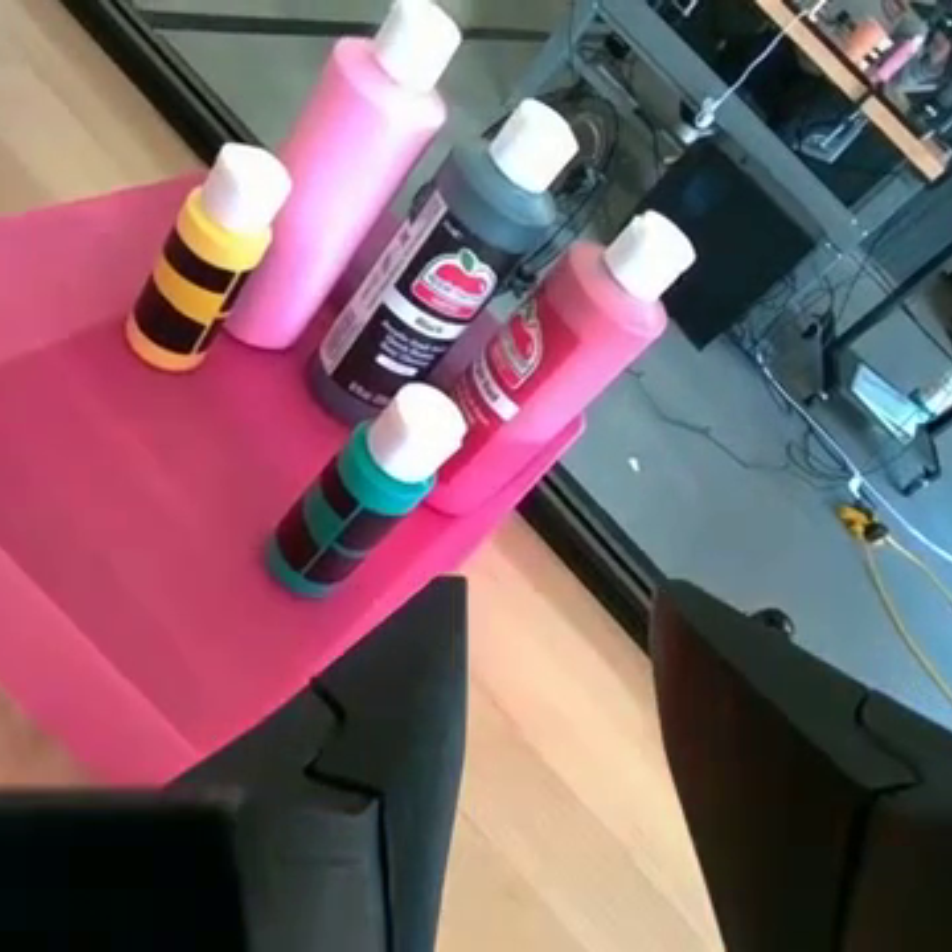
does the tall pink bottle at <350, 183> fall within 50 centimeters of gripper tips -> yes
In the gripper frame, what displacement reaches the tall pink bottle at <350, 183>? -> 6.6 centimeters left / 4.2 centimeters up / 26.4 centimeters forward
